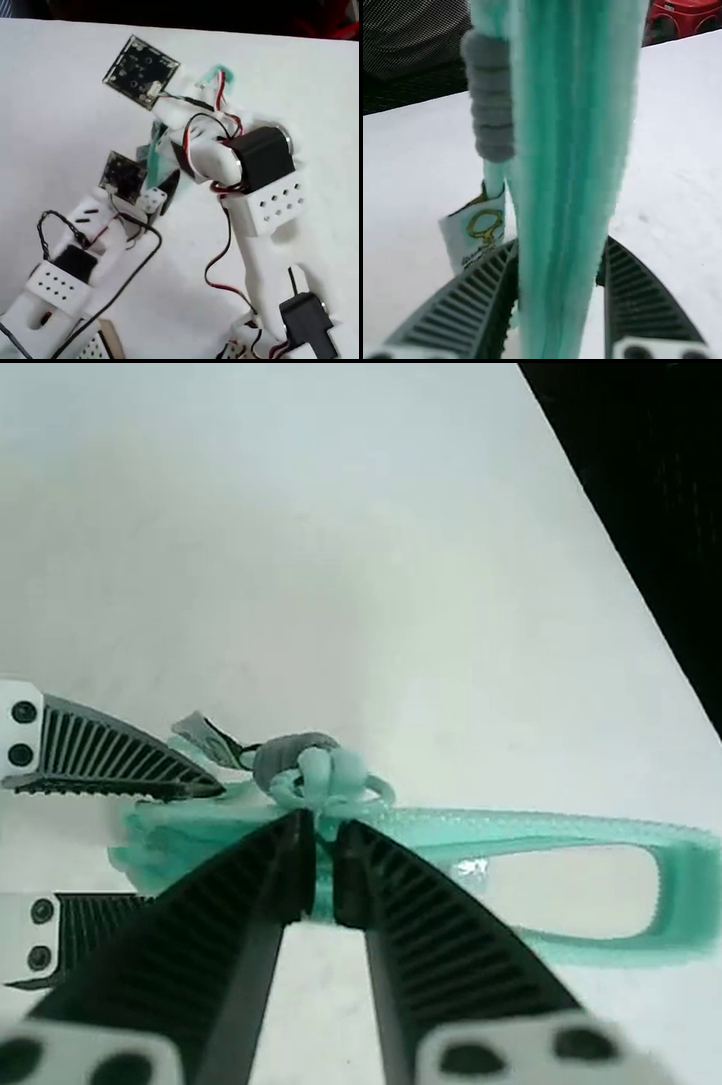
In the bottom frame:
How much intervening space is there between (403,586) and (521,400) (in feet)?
0.481

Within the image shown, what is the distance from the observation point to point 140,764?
0.643ft

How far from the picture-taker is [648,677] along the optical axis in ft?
1.406

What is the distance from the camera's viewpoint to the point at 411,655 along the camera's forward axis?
369 millimetres

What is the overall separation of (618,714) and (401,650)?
0.477 feet

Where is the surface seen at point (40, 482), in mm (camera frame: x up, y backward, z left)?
(107, -310, 142)

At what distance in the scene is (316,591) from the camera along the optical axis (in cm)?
35.3

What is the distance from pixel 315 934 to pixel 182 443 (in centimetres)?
24.5

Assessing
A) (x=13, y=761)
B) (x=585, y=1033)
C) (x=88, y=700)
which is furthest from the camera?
(x=88, y=700)

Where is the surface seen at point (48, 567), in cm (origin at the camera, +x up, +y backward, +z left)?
(6.9, -30.7, 13.7)

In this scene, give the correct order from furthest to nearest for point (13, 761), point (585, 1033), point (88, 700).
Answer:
point (88, 700)
point (13, 761)
point (585, 1033)

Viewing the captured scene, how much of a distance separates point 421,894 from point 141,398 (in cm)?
31.2

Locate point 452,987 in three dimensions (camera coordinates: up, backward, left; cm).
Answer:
(-3.3, -8.8, -1.2)

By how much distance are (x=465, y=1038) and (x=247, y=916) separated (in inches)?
1.41

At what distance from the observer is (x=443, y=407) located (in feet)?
1.300

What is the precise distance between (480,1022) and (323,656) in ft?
0.915

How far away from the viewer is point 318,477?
36.2 cm

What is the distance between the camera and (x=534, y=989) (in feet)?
0.290

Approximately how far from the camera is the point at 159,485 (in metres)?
0.330

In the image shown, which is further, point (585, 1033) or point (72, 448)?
point (72, 448)

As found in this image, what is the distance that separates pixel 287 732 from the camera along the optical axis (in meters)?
0.337

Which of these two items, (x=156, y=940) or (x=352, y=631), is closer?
(x=156, y=940)
